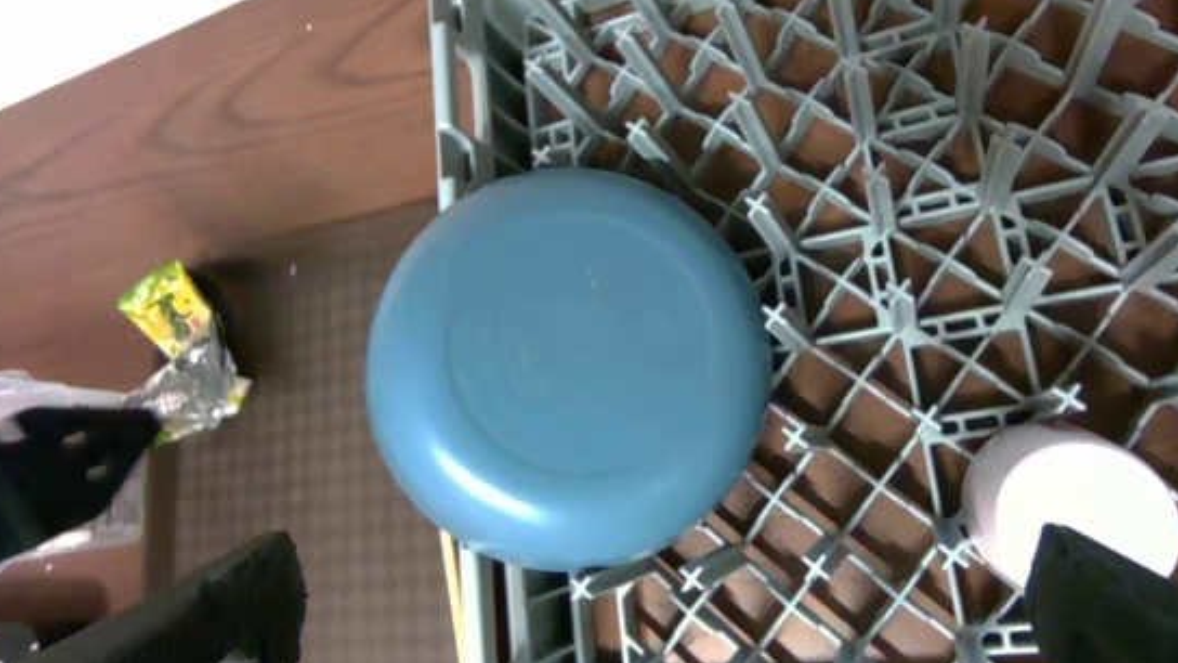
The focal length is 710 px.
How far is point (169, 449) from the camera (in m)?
0.538
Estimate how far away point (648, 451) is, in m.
0.300
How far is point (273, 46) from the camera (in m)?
0.580
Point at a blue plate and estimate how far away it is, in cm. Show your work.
Location: (570, 358)
Edge pixels: (367, 369), (769, 369)
Size in pixels = 769 − 367 = 402 px
Real size ≈ 18.0 cm
Distance = focal length × real size / size in pixels = 710 × 18.0 / 402 = 31.8 cm
